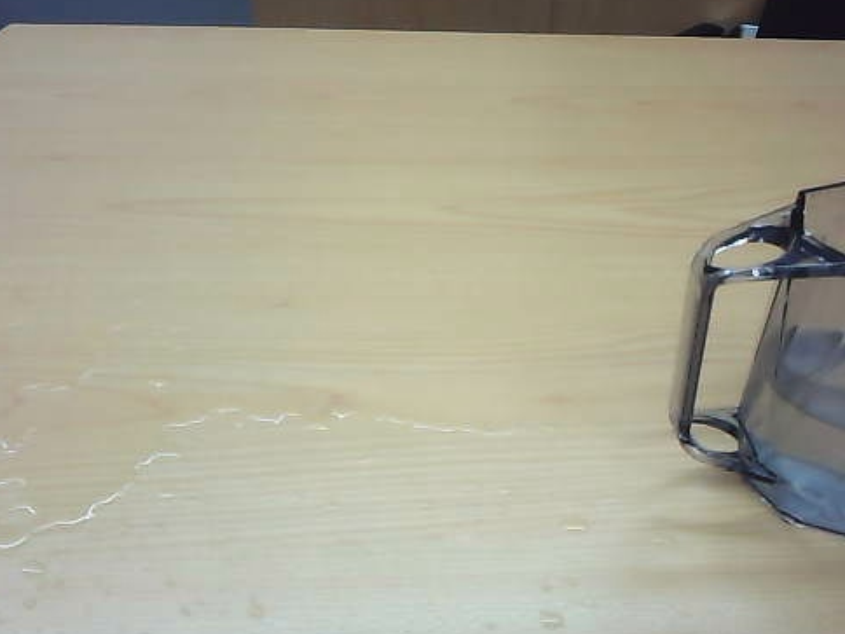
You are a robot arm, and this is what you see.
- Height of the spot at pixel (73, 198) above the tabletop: 0.0 centimeters
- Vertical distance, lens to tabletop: 20.6 centimeters
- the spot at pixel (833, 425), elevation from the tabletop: 4.8 centimeters
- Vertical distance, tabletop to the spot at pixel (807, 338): 7.3 centimeters
